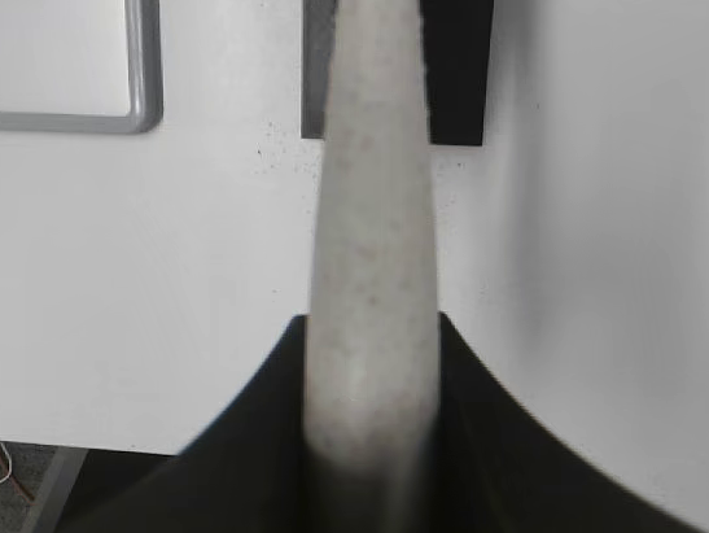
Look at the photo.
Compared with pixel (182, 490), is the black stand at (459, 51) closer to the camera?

no

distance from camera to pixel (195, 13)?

27.2 centimetres

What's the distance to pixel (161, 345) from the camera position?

31.8 centimetres

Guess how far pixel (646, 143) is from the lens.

26.7 centimetres

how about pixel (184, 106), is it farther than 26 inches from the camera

no

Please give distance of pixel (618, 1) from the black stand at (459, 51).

6.7 centimetres

